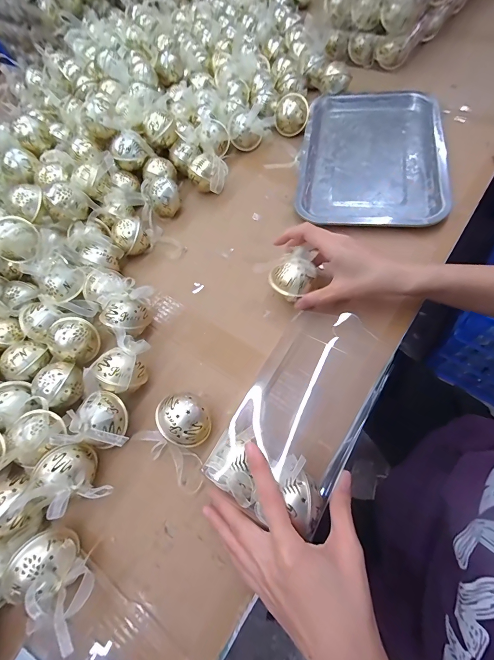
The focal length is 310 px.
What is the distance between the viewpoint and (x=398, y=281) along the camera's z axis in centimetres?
33.0

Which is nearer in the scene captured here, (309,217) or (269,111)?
(309,217)

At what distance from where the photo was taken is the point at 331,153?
1.705 ft

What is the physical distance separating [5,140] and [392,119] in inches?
25.23

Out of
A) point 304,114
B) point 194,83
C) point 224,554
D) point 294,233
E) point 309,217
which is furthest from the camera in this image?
point 194,83

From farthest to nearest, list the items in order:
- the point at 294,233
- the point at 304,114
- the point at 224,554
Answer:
the point at 304,114 > the point at 294,233 > the point at 224,554

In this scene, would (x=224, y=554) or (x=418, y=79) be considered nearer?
(x=224, y=554)

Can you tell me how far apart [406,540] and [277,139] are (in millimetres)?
645

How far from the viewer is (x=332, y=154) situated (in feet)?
1.703

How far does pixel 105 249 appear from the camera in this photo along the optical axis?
43.8cm

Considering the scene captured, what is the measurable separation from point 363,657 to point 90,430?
0.285 meters

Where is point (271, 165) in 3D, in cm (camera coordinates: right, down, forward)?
(4.3, -28.8, 54.0)

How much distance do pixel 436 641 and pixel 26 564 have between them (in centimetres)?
34.2

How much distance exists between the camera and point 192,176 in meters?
0.490

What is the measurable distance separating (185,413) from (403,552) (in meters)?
0.323

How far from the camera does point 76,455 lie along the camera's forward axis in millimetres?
315

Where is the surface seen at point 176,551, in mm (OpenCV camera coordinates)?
(-69, 216, 301)

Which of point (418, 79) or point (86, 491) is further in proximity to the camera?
point (418, 79)

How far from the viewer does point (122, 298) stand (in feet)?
1.253

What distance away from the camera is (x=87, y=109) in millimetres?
456

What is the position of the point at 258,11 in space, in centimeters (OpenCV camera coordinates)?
(2.7, -72.9, 70.5)

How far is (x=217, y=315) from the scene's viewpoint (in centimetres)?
41.9

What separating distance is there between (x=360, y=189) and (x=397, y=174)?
2.40 inches
